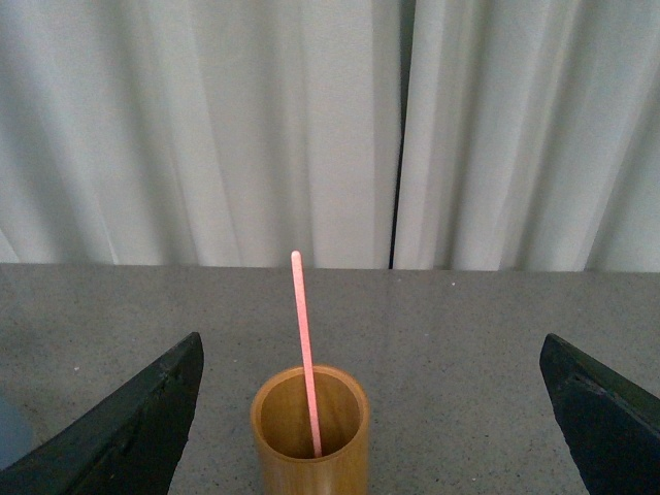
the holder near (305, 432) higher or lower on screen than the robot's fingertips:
lower
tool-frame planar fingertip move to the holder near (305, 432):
28 millimeters left, 220 millimeters down
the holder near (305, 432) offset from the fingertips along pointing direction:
136 millimeters
